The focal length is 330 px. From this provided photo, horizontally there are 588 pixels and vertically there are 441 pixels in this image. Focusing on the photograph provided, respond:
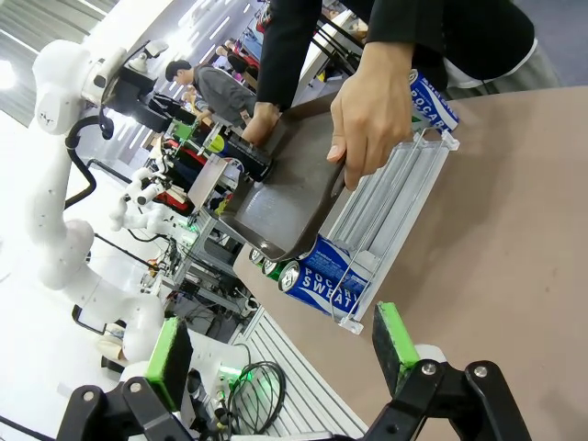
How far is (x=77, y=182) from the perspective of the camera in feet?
10.803

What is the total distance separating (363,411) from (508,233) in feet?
1.036

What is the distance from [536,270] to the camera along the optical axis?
32.0 centimetres

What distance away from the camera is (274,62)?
668mm

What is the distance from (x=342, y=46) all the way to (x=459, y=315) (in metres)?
1.772

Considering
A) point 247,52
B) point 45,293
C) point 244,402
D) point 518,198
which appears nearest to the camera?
point 518,198

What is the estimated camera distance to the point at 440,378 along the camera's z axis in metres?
0.096

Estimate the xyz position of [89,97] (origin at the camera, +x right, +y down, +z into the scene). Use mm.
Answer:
(-349, -221, 463)

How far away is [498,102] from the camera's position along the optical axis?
19.36 inches

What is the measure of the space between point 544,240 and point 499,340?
13.3 cm

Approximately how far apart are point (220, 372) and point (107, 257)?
2082 millimetres

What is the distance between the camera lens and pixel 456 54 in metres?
0.606

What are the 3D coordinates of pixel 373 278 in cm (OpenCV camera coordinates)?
(13.0, 8.4, 53.7)

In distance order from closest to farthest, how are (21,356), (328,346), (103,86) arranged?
(103,86) → (328,346) → (21,356)

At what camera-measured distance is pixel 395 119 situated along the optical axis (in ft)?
1.189

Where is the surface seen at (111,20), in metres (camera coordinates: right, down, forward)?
(-2.197, -2.488, 3.026)

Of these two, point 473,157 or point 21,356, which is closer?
point 473,157

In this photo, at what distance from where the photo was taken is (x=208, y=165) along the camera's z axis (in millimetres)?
3045

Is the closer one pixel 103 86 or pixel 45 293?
pixel 103 86

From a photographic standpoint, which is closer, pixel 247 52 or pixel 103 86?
pixel 103 86

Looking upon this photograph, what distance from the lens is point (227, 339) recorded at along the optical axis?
9.552 ft

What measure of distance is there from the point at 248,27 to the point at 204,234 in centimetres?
333.5

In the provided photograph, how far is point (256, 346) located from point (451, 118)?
85.1 cm
